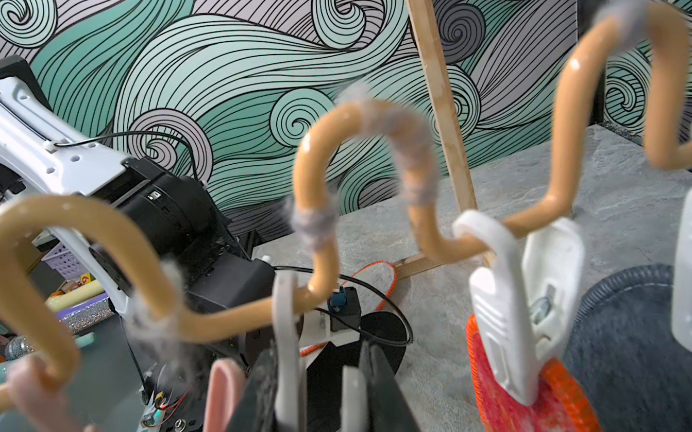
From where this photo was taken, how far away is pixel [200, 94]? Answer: Around 24.9 inches
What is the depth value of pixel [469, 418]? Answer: Around 15.2 inches
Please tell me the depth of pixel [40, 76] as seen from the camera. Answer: Around 23.1 inches
